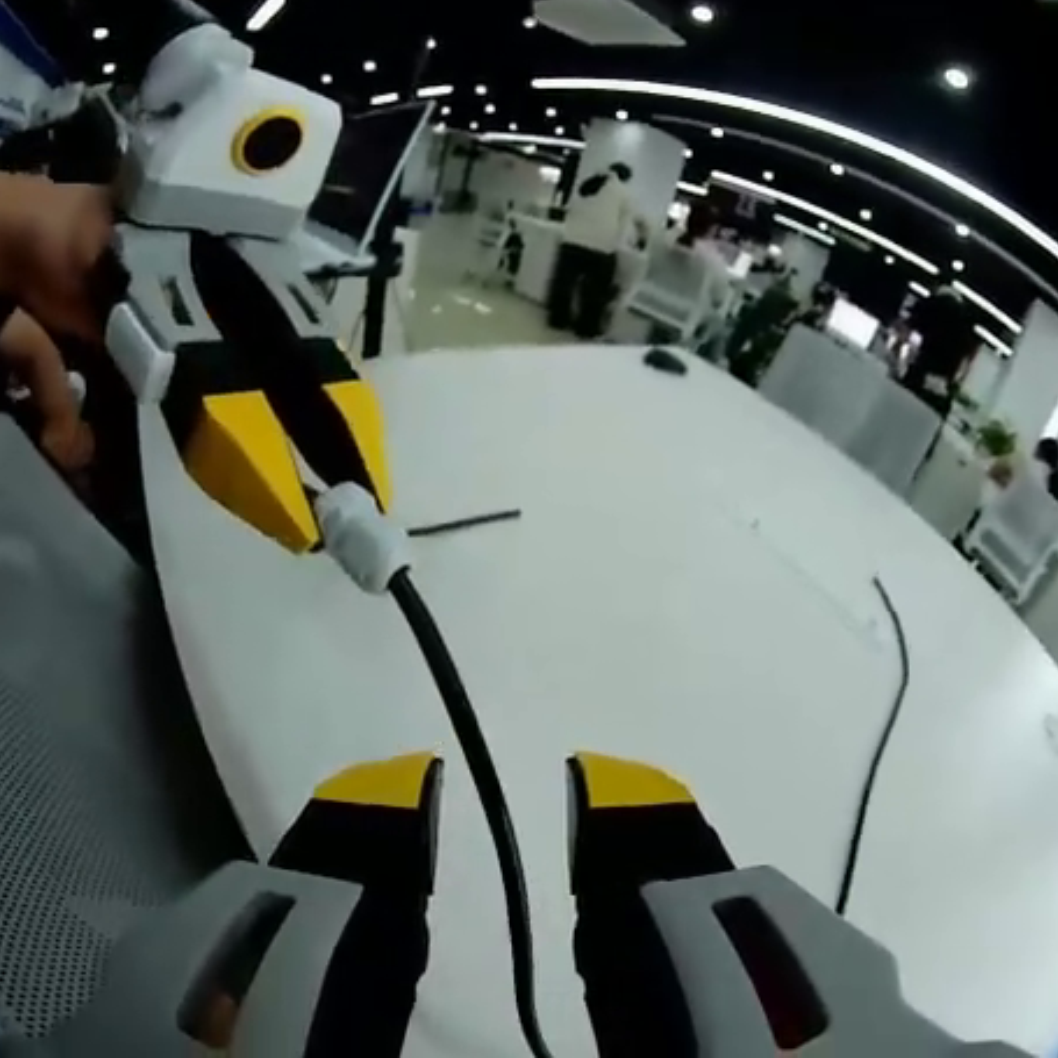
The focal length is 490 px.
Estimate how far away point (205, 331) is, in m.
0.121
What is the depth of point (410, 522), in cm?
41.9
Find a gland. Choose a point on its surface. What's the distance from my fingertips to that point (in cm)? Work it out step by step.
Where the fingertips would meet: at (499, 745), depth ≈ 12.5 cm
Gland: at (352, 533), depth ≈ 12.4 cm
Ahead = object depth - fingertip depth = 12.4 - 12.5 = -0.1 cm
Right of the fingertips ≈ -3.8 cm
Down from the fingertips ≈ -5.8 cm
Straight-line distance = √(ahead² + right² + down²) = √((-0.1)² + (-3.8)² + (-5.8)²) = 6.9 cm
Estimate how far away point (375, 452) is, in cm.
14.7
